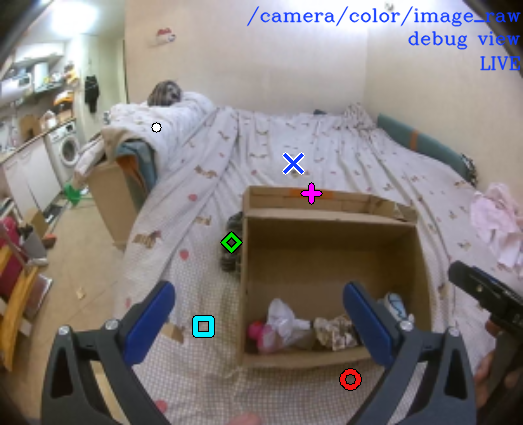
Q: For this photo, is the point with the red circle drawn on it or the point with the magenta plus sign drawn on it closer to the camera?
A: The point with the red circle drawn on it.
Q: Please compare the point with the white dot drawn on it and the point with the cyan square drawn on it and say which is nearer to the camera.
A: The point with the cyan square drawn on it.
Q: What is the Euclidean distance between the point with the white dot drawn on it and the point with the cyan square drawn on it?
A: Approx. 53.7 centimeters.
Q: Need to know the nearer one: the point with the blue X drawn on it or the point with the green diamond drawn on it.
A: The point with the green diamond drawn on it.
